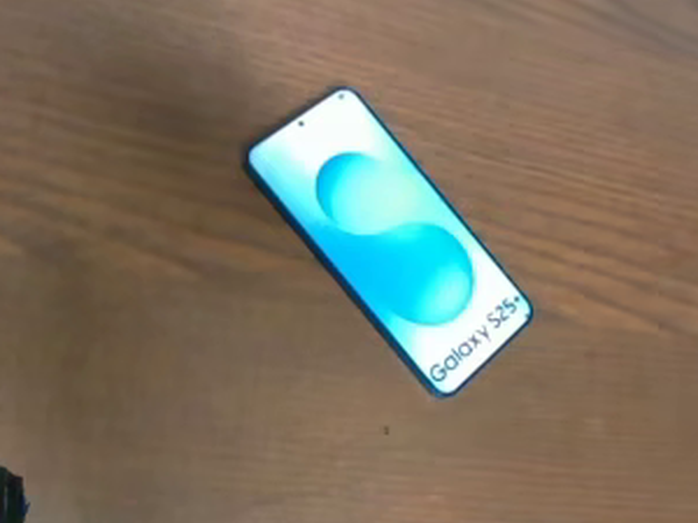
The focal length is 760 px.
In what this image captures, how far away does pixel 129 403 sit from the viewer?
325 mm

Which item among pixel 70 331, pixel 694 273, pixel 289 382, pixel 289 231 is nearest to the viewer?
pixel 70 331

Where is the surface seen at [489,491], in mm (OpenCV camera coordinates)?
(69, 113, 363)

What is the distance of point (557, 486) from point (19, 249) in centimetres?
27.9

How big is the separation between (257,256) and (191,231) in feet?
0.107

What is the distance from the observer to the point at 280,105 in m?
0.396

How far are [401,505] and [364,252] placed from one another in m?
0.123

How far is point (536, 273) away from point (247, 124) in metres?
0.172

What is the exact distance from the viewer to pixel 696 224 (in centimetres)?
46.1

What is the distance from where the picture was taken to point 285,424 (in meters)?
0.343

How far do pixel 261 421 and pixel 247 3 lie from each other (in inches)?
8.67

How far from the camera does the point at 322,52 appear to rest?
0.415 m

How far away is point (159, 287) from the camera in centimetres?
34.6

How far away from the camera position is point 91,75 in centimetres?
36.9

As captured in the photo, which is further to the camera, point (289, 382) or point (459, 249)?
point (459, 249)

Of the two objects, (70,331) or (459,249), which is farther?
(459,249)

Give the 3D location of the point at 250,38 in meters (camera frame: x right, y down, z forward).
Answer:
(-0.051, -0.115, 0.404)

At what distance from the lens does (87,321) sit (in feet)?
1.086

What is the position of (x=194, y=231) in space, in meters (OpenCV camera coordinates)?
(-0.073, -0.014, 0.360)

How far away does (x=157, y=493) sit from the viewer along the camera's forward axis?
316 millimetres

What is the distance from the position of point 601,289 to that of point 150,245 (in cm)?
24.5

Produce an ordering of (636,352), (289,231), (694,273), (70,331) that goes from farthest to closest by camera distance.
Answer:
(694,273), (636,352), (289,231), (70,331)
